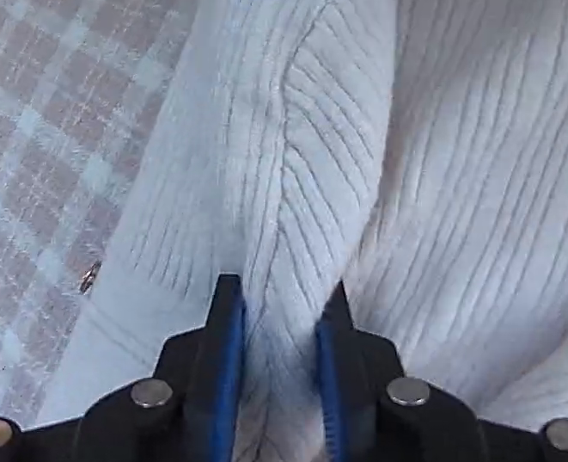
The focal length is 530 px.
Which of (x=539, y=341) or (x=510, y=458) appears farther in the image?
(x=539, y=341)

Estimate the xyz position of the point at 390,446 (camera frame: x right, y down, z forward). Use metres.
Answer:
(0.016, 0.034, 0.077)

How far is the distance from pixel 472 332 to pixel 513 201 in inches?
1.34

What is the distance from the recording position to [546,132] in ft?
0.396

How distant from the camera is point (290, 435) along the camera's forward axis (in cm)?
12.3

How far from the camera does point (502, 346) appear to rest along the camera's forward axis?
0.409ft

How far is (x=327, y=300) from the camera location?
0.377 ft

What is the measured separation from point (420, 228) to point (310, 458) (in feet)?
0.209

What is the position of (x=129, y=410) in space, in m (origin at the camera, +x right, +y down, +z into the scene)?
(-0.024, 0.029, 0.078)

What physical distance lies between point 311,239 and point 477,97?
0.055 metres

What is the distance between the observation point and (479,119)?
0.123 m

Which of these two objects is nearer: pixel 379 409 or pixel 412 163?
pixel 379 409

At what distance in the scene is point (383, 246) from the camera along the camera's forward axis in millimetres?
130

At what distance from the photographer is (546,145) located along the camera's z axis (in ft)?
0.396

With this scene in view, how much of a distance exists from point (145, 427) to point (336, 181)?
64mm

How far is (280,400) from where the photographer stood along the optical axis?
0.396 ft

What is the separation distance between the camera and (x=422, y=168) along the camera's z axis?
0.127 metres

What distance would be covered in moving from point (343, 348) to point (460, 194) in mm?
53

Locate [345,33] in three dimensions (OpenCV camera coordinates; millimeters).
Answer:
(14, -44, 112)

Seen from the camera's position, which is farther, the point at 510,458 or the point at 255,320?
the point at 255,320

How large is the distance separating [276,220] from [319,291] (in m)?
0.018
